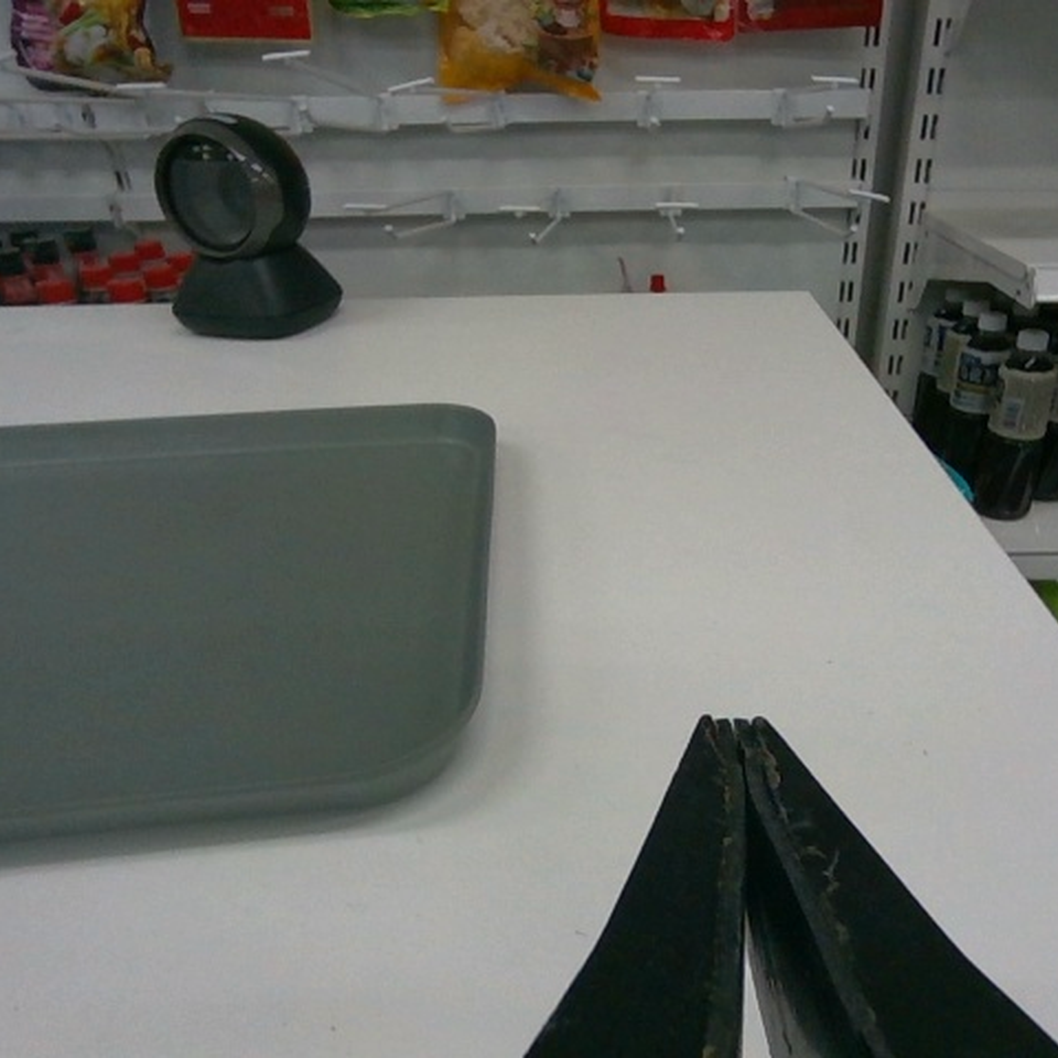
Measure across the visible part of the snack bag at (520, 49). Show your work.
True size ≈ 17.8 cm
Endpoints: (439, 49), (598, 49)
Size in pixels = 598 - 439 = 159 px
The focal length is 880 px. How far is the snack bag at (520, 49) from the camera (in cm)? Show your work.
Distance = focal length × true size / size in pixels = 880 × 17.8 / 159 = 98.5 cm
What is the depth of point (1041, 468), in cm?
103.3
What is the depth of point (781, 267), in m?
1.14
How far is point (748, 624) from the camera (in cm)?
31.3
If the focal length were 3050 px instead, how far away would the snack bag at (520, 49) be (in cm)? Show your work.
Distance = focal length × true size / size in pixels = 3050 × 17.8 / 159 = 341.4 cm
